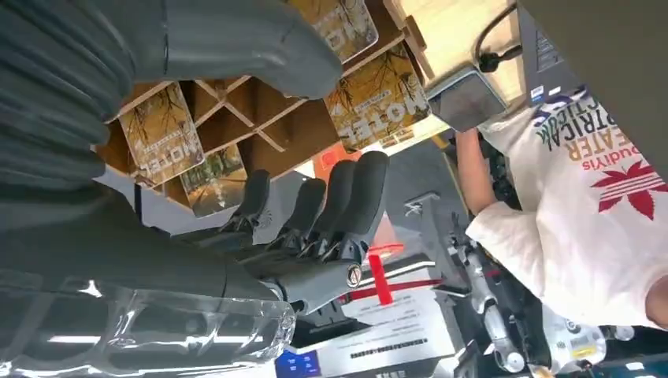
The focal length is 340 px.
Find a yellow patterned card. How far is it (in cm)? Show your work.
Pixel: (376, 104)
Endpoints: (333, 122), (420, 83)
Size in pixels = sqrt((420 - 333)^2 + (122 - 83)^2) = 95 px
Real size ≈ 5.4 cm
Depth = focal length * real size / size in pixels = 340 * 5.4 / 95 = 19.3 cm
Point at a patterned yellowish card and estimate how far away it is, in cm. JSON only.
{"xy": [158, 126], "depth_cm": 21.3}
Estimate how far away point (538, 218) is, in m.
0.77
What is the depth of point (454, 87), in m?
0.43
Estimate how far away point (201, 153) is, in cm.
20.4
